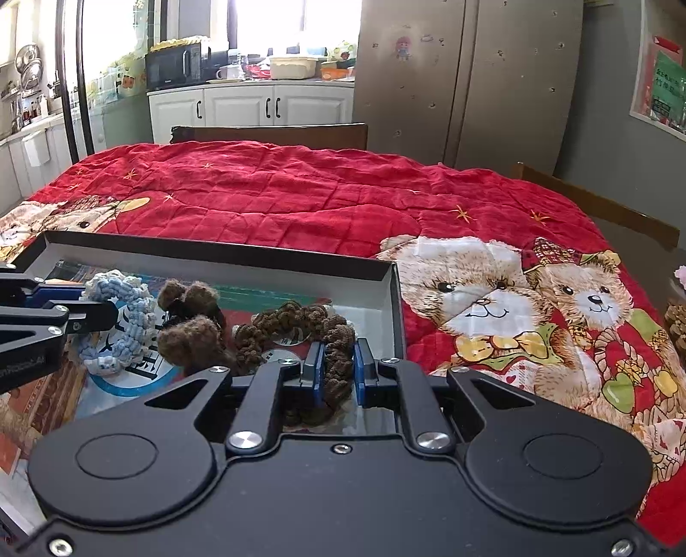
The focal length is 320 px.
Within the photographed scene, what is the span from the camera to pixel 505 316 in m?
0.218

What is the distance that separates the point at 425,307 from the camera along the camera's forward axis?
8.83 inches

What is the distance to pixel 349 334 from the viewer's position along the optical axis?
0.143 meters

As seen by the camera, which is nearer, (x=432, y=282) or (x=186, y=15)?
(x=432, y=282)

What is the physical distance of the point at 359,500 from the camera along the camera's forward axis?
0.041m

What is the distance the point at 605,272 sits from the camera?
0.268 m

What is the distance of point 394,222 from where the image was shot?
31.8 cm

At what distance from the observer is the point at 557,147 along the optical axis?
1.069m

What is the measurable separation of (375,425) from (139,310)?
0.151m

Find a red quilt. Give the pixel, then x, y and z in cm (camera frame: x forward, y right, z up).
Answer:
[279, 192], at (35.5, -7.1, 8.9)

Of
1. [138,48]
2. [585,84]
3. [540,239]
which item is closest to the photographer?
[540,239]

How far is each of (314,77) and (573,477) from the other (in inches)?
77.12

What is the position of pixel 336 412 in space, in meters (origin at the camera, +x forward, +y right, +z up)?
(0.128, -0.002, -0.062)

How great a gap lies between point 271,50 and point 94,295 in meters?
2.177

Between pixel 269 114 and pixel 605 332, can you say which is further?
pixel 269 114

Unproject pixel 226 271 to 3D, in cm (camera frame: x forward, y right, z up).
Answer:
(21.1, -7.9, -0.1)

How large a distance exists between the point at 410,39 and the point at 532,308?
117.1 centimetres

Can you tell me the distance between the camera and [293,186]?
0.367 meters
